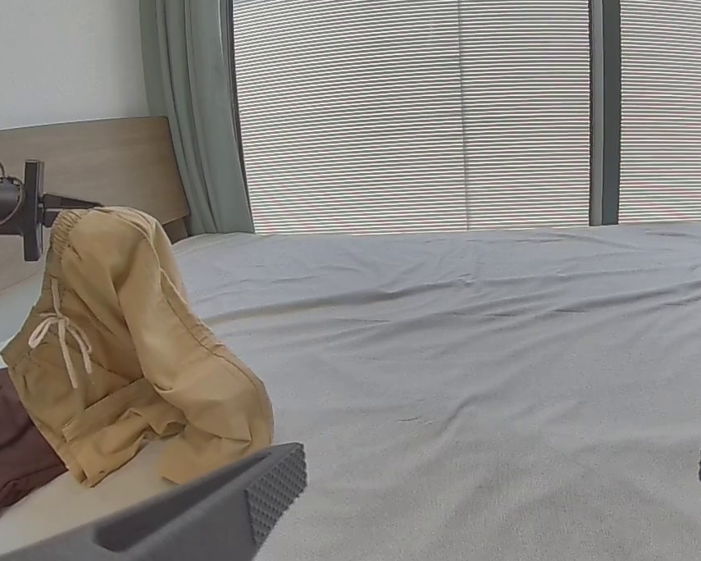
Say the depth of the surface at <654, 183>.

Approximately 120.8 centimeters.

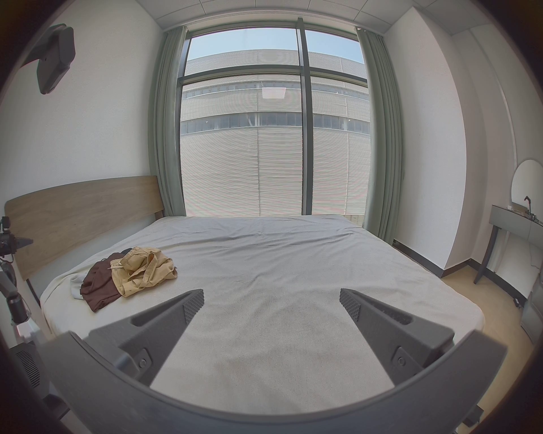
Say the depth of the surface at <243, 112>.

Approximately 135.8 centimeters.

